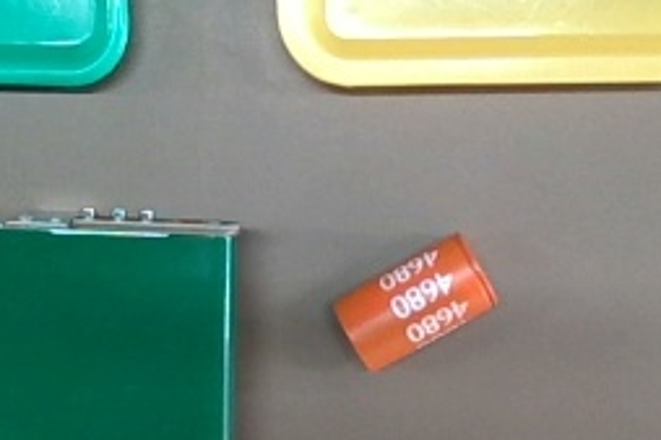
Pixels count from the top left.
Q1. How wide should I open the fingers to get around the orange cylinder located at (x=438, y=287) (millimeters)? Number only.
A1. 45

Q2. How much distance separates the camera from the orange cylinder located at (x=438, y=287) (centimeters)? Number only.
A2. 53.6

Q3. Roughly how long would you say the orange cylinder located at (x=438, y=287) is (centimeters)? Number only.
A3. 8.0

